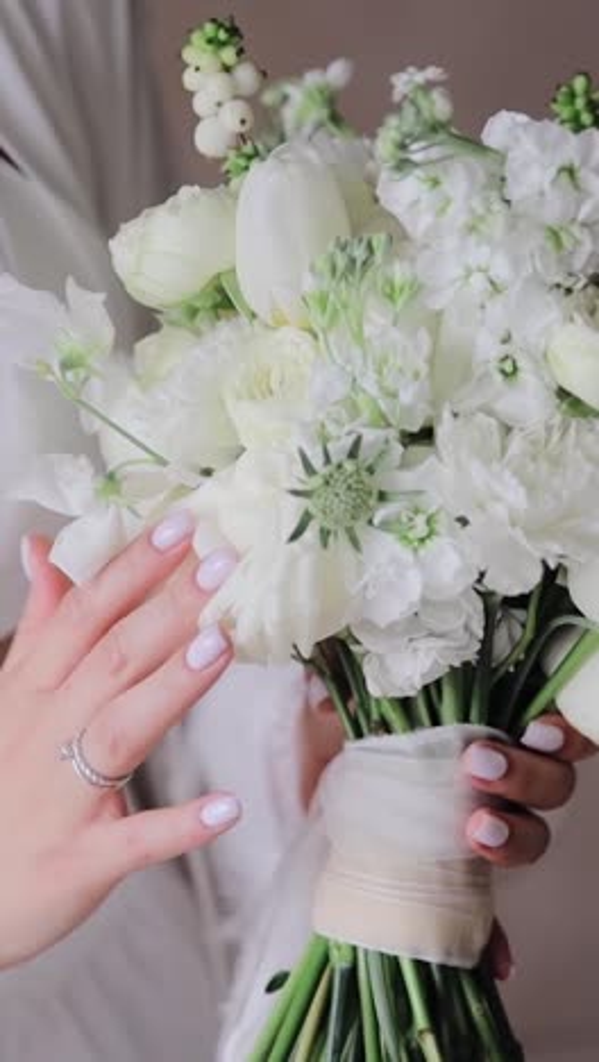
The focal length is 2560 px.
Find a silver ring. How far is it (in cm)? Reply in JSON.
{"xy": [87, 768], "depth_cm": 77.9}
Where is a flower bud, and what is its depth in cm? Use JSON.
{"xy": [284, 230], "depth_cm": 69.6}
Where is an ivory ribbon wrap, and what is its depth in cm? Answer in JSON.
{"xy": [405, 849], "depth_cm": 74.2}
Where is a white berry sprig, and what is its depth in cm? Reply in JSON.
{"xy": [221, 87], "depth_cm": 71.3}
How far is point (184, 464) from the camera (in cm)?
71.8
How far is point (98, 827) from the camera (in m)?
0.787
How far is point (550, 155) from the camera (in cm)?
66.8
